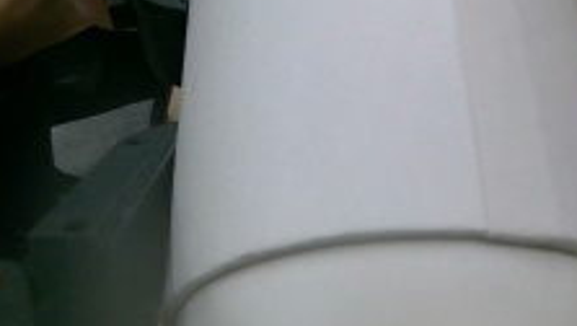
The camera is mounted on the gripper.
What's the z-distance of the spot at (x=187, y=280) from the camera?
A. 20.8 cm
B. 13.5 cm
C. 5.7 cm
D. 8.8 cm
C.
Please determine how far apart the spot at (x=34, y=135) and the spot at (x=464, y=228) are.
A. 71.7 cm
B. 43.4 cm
B.
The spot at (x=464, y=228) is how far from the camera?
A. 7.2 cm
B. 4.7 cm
B.
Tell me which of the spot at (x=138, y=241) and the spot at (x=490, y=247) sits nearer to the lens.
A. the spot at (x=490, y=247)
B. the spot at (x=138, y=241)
A.
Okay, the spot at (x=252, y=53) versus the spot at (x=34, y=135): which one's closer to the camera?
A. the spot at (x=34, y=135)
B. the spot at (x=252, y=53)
B.
